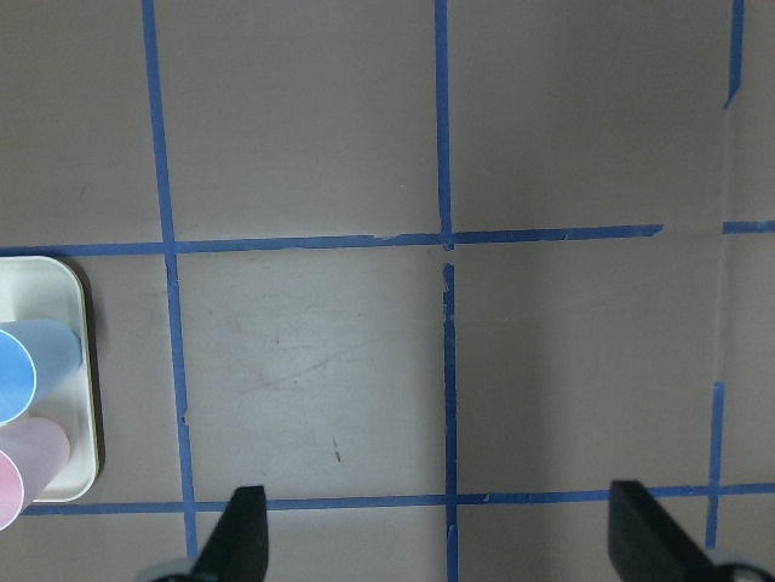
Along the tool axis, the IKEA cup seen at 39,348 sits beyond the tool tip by twenty-seven centimetres.
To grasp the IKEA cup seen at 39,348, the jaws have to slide left.
